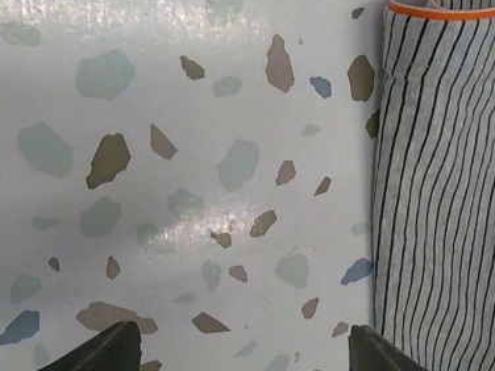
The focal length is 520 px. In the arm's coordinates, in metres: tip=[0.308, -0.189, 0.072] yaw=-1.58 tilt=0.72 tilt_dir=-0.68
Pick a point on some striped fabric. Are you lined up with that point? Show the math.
Striped fabric: pixel (464, 54)
Where the gripper would land if lowered vertically: (173, 270)
Error right in the image ≈ 0.133 m
Error up in the image ≈ 0.084 m
Image right, in the arm's axes = (cos(yaw), sin(yaw)) = (cos(-1.58), sin(-1.58)) = (-0.009, -1.000)
Image up, in the arm's axes = (-sin(yaw), cos(yaw)) = (1.000, -0.009)
Move = error right × image right + error up × image up = 0.133 × (-0.009, -1.000) + 0.084 × (1.000, -0.009) = (0.083, -0.134) m
Goal = tip + move = (0.308, -0.189) + (0.083, -0.134) = (0.391, -0.323) m
Length of the move = √(0.083² + (-0.134)²) = 0.158 m
Lined up (within 0.02 m)? 0.158 ≥ 0.02, so no
